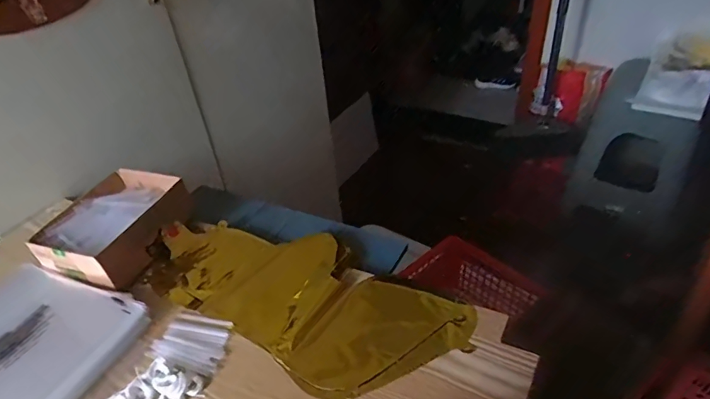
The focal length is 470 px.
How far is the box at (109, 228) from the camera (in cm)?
67.7
